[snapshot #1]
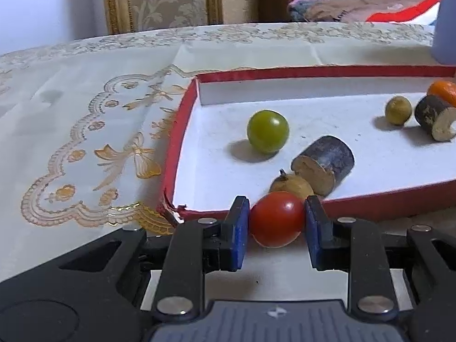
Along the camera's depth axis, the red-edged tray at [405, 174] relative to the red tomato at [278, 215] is farther.
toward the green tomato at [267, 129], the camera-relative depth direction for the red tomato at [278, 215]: farther
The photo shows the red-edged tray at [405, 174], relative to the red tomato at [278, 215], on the right.
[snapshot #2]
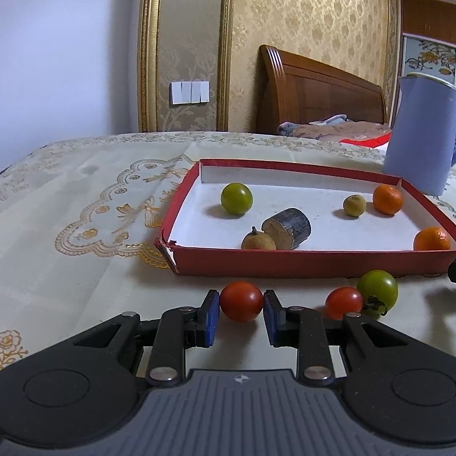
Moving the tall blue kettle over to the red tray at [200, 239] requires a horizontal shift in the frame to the left.
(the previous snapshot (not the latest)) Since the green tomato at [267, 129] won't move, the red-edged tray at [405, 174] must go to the left in the image to meet it.
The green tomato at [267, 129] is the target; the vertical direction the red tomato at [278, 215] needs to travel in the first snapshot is up.
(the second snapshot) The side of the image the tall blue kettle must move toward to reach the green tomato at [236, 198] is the left.
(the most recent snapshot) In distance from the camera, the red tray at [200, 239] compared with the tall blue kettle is closer.
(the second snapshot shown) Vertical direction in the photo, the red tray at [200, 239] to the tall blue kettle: up.
